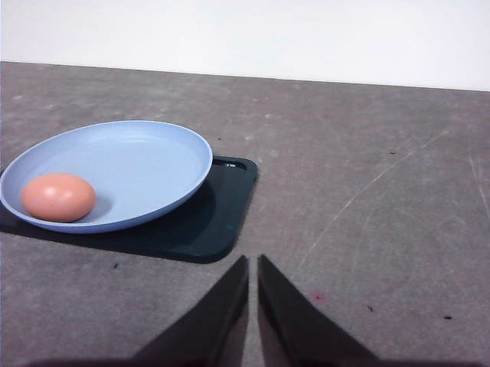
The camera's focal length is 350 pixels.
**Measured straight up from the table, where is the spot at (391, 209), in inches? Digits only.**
0.0

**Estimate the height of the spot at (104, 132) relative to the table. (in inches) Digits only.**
1.0

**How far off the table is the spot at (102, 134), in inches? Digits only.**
1.0

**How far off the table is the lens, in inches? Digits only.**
8.3

